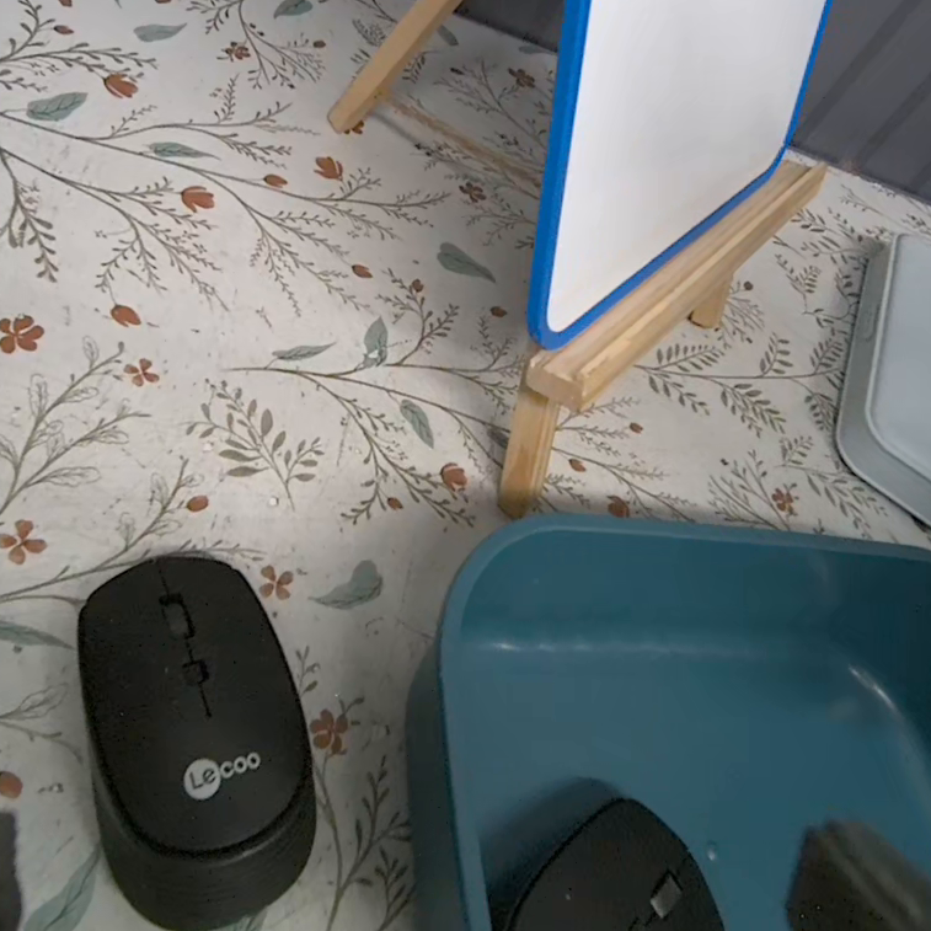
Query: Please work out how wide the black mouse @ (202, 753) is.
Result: Width-wise, the black mouse @ (202, 753) comes in at 0.056 m.
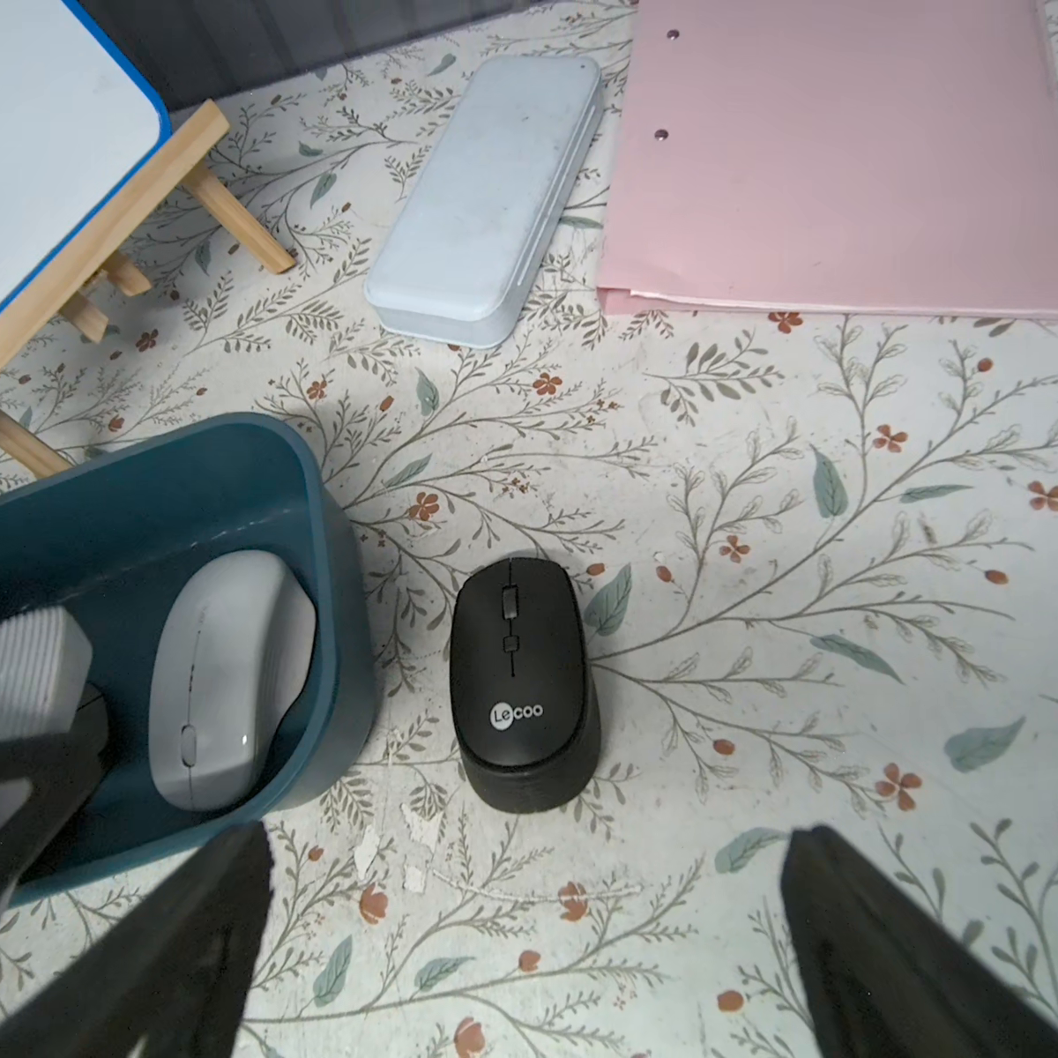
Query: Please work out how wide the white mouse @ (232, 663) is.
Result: Width-wise, the white mouse @ (232, 663) comes in at 0.061 m.
